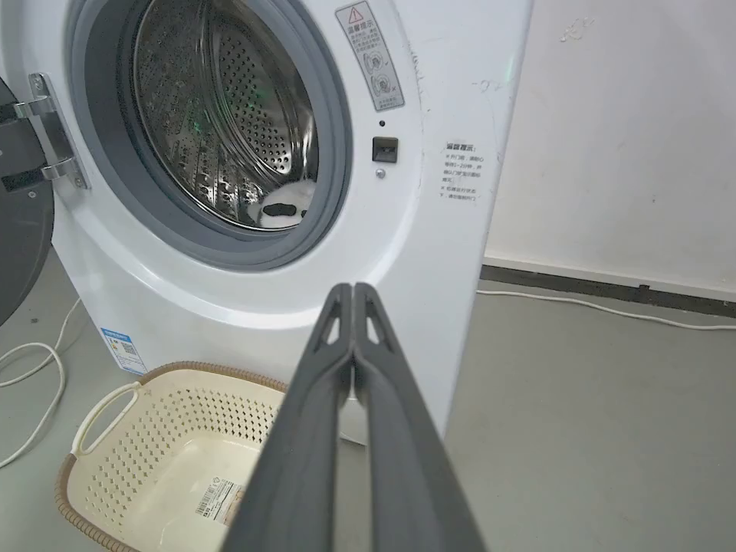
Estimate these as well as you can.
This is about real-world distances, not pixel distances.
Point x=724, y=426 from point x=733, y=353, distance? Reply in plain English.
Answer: About 8.5 in apart.
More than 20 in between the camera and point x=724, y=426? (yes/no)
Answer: yes
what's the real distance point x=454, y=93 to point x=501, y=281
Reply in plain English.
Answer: Just about 29.1 in.
